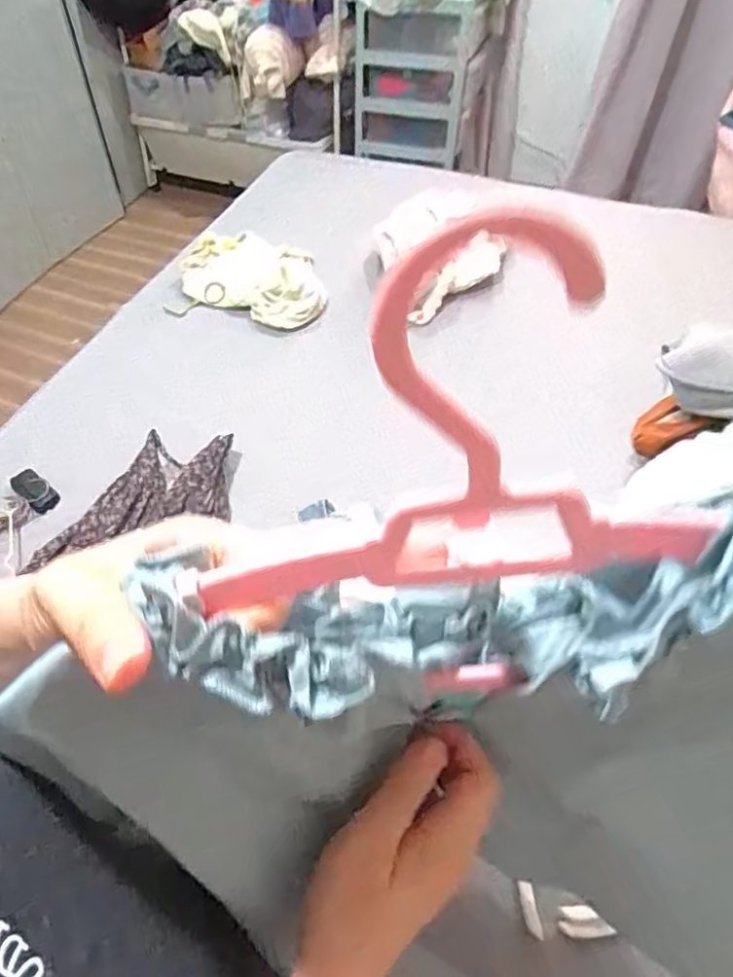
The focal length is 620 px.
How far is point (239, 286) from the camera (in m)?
1.447
